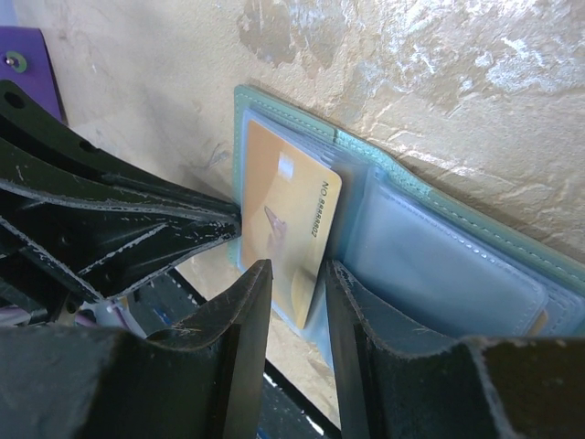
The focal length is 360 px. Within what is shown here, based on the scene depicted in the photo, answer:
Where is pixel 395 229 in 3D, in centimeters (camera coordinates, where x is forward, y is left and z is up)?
(12.1, -3.2, -0.1)

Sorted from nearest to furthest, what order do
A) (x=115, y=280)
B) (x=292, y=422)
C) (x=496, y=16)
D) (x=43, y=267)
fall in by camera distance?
(x=496, y=16) → (x=43, y=267) → (x=115, y=280) → (x=292, y=422)

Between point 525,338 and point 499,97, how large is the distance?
0.08 metres

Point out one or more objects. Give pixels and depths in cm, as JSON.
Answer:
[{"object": "tan card", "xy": [288, 215], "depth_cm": 15.3}, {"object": "card holder", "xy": [439, 265], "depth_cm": 11.2}]

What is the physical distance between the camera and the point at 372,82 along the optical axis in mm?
116

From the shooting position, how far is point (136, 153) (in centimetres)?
28.8

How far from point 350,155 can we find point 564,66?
0.214 ft

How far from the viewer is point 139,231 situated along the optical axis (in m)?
0.17

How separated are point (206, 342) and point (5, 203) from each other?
0.13 metres

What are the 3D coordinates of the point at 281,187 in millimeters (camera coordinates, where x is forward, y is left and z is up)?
(151, 7, 16)

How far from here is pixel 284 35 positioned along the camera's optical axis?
0.14 metres

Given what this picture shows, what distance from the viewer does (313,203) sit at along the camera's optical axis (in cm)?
13.9

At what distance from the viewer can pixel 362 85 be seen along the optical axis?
11.9 centimetres

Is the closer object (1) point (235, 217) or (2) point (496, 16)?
(2) point (496, 16)

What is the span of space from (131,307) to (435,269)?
406mm

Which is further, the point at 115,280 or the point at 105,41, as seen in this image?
the point at 105,41

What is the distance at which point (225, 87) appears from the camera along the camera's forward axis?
17.5cm

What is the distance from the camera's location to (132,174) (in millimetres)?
171
